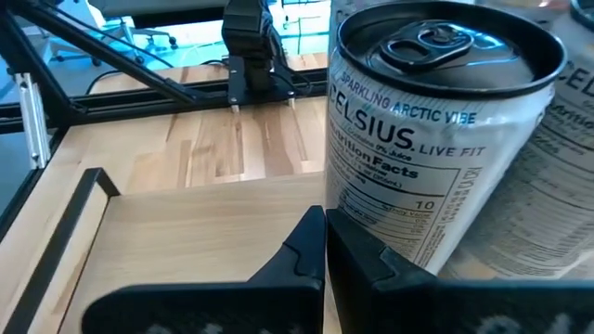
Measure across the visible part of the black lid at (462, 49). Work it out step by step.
Real size ≈ 6.2 cm
Endpoints: (339, 49), (563, 49)
Size in the image = 563 - 339 = 224 px
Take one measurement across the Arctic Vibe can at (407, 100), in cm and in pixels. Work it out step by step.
Real size ≈ 6.1 cm
Endpoints: (334, 53), (508, 165)
Size in the image = √((508 - 334)² + (165 - 53)²) = 207 px
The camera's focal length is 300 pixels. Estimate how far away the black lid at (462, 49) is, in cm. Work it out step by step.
Depth = focal length × real size / size in the image = 300 × 6.2 / 224 = 8.3 cm
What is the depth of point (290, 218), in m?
0.228
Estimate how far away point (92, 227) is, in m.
0.215
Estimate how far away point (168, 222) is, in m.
0.227
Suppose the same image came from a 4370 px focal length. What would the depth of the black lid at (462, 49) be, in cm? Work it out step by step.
Depth = focal length × real size / size in the image = 4370 × 6.2 / 224 = 121.0 cm
